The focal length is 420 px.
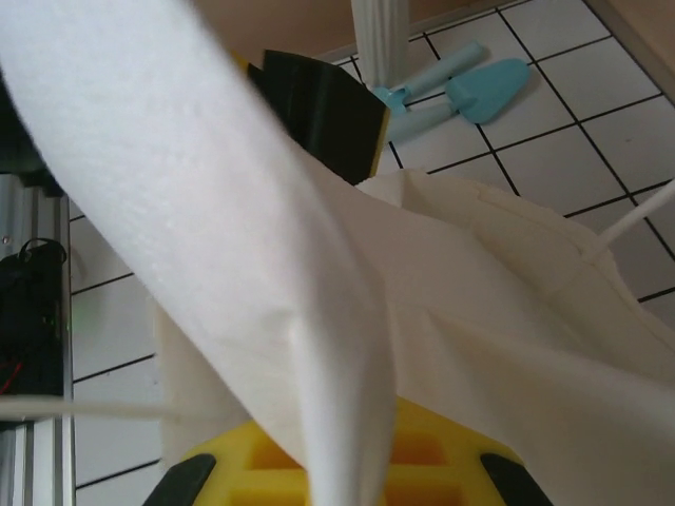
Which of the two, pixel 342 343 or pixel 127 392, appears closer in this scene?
pixel 342 343

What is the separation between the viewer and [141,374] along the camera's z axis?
0.42 meters

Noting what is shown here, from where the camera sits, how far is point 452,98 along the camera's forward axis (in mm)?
490

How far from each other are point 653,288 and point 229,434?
43.8cm

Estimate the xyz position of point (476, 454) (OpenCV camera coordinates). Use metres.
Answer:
(0.021, 0.030, 0.062)

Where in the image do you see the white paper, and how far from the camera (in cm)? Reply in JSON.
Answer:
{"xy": [316, 316], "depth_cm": 5.3}

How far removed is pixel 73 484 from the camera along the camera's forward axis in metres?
0.39

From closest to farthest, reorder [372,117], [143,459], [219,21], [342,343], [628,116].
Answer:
[342,343] → [372,117] → [143,459] → [628,116] → [219,21]

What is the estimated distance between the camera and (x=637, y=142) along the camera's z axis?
43.9 cm

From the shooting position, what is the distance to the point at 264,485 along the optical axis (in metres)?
0.06

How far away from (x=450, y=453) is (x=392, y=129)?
0.43 m

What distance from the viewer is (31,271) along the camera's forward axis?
0.46 meters

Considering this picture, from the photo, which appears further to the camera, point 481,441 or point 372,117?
point 372,117

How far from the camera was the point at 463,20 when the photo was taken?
1.780ft

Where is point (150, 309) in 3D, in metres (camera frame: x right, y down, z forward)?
(-0.200, 0.056, 0.445)

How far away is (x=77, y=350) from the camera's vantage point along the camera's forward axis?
43.8cm

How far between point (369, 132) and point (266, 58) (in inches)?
1.86

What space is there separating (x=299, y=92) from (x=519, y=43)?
493mm
